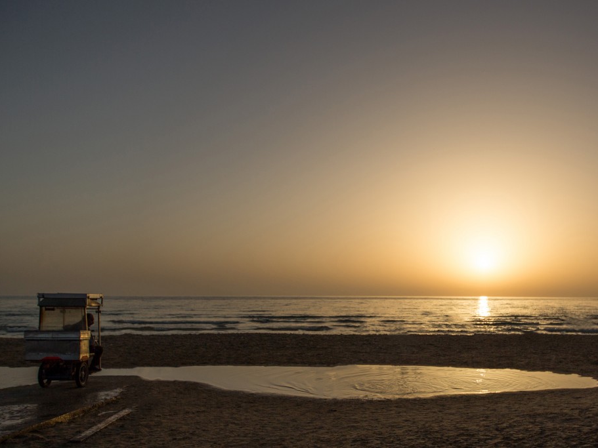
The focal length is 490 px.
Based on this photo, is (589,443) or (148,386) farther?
(148,386)

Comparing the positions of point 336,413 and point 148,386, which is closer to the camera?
point 336,413

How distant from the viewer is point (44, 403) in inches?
492

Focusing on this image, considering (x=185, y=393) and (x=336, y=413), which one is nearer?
(x=336, y=413)

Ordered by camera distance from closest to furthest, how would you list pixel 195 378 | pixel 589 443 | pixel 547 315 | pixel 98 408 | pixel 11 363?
pixel 589 443
pixel 98 408
pixel 195 378
pixel 11 363
pixel 547 315

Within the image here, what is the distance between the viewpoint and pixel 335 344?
2828 cm

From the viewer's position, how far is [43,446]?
28.1ft

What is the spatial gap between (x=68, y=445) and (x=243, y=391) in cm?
692

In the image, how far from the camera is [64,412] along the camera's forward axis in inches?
443

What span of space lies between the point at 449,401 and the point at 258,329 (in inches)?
1307

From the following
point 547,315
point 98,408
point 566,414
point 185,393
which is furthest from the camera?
point 547,315

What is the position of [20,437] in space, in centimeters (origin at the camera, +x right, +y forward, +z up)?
(-510, 912, -392)

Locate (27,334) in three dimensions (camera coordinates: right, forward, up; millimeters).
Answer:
(-7865, 14438, -3219)

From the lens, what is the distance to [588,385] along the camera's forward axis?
51.6 ft

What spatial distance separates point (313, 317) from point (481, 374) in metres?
49.8

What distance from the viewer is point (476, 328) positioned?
4681 centimetres

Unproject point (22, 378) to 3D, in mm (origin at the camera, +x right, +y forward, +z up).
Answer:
(-9751, 17606, -5454)

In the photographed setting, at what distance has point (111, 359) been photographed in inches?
880

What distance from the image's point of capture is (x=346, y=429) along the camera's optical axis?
32.0ft

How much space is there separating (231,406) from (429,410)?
16.2 ft

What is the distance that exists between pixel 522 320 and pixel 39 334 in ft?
199

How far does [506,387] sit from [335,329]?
3061 centimetres

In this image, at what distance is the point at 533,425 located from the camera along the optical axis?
30.4ft
